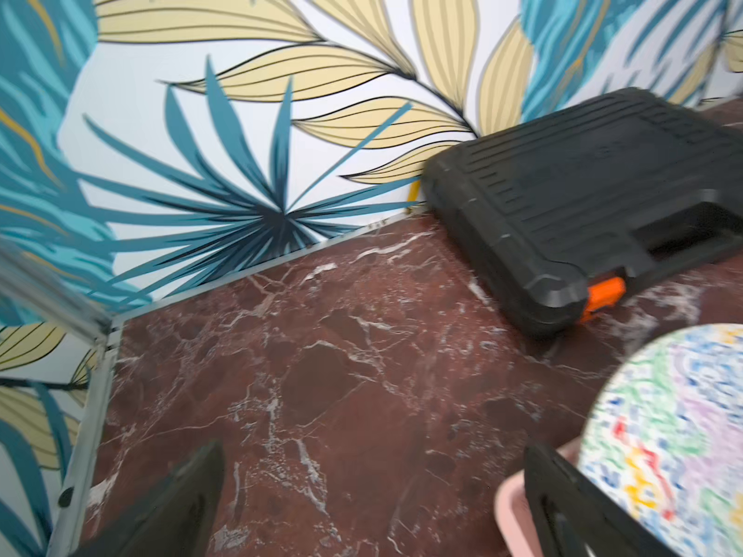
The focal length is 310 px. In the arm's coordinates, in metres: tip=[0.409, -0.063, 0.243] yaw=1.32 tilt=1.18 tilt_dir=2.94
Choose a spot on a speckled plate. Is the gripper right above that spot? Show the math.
Speckled plate: pixel (701, 434)
Spot straight below the gripper: (401, 523)
Error right in the image: about 0.204 m
Error up in the image: about 0.036 m
Image right, in the arm's axes = (cos(yaw), sin(yaw)) = (cos(1.32), sin(1.32)) = (0.248, 0.969)
Image up, in the arm's axes = (-sin(yaw), cos(yaw)) = (-0.969, 0.248)
Move = error right * image right + error up * image up = 0.204 * (0.248, 0.969) + 0.036 * (-0.969, 0.248) = (0.016, 0.207) m
New position = tip + move = (0.409, -0.063) + (0.016, 0.207) = (0.425, 0.144) m
Distance to move = sqrt(0.016^2 + 0.207^2) = 0.208 m
Lined up (within 0.02 m)? 0.208 >= 0.02, so no
